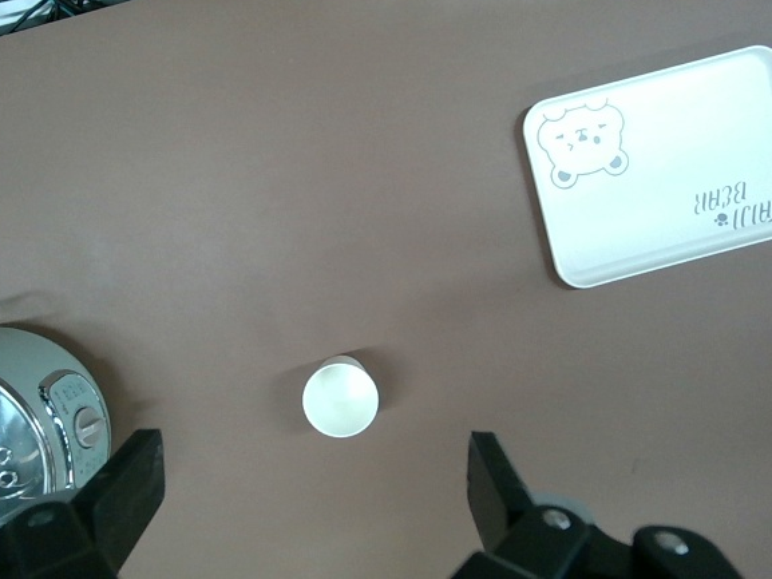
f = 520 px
Estimate the camera's range to the tray. (in centimeters) Reply in plain English.
Answer: The camera is 60.0 centimeters from the tray.
The cup: how wide, in centimeters? Reply in plain English.
Answer: Approximately 7.6 centimeters.
